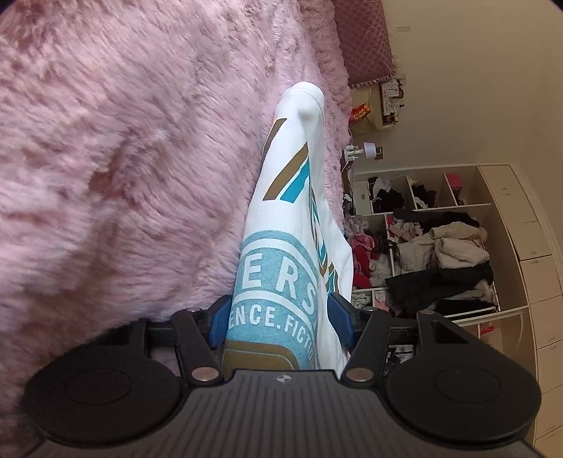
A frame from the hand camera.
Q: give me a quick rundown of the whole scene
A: A wrist camera looks out over a soft pink cover with a white, teal and tan garment lying in front of the black gripper. Off to the right there's a white shelving unit with stacks of folded clothes in dark and light colours. A few small items sit on top of the shelves.
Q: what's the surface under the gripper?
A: It's a fluffy pink bedspread or blanket.
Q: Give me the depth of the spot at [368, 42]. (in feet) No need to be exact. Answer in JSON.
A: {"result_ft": 5}
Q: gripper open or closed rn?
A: Open, fingers apart
